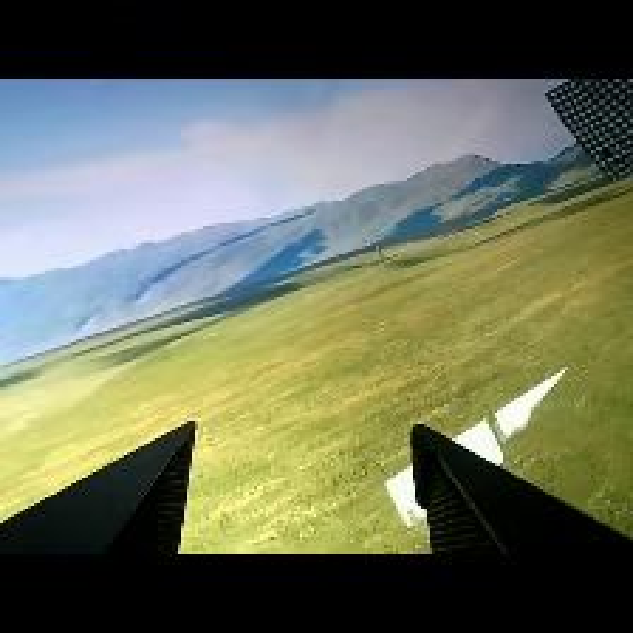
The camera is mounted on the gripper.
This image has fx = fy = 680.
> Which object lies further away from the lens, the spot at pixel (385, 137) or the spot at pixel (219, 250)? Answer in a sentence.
Of the spot at pixel (385, 137) and the spot at pixel (219, 250), the more distant from the viewpoint is the spot at pixel (385, 137).
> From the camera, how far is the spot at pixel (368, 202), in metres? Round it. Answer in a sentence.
The spot at pixel (368, 202) appears at a camera distance of 0.67 m.
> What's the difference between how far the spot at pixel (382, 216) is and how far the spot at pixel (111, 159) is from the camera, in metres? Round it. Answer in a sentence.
In this image, the spot at pixel (382, 216) is behind the spot at pixel (111, 159) by roughly 0.09 m.
